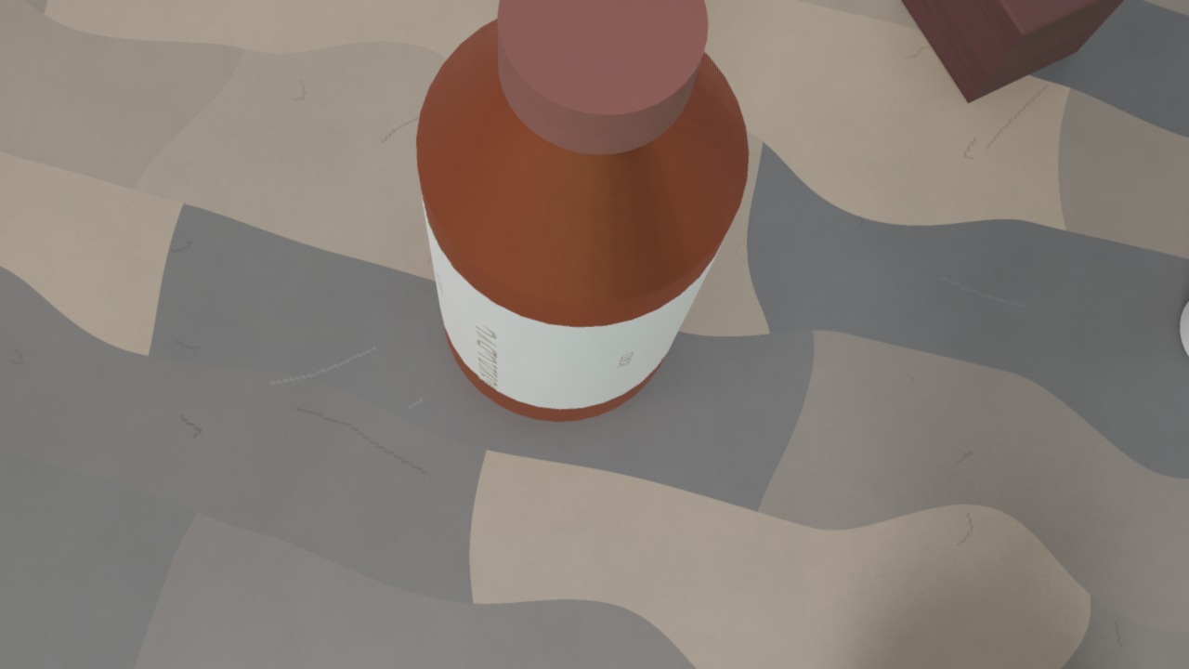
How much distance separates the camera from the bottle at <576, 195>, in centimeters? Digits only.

18.4

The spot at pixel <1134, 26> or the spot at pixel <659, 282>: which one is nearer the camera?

spot at pixel <659, 282>

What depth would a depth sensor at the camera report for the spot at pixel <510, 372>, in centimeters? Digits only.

25.4

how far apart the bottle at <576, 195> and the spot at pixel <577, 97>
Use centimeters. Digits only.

2.3

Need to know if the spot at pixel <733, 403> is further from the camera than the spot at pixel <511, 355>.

yes

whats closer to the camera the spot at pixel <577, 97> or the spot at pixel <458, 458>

spot at pixel <577, 97>

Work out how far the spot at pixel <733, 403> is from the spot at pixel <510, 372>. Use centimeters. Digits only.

6.8

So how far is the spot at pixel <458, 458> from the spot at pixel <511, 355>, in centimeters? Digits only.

5.5

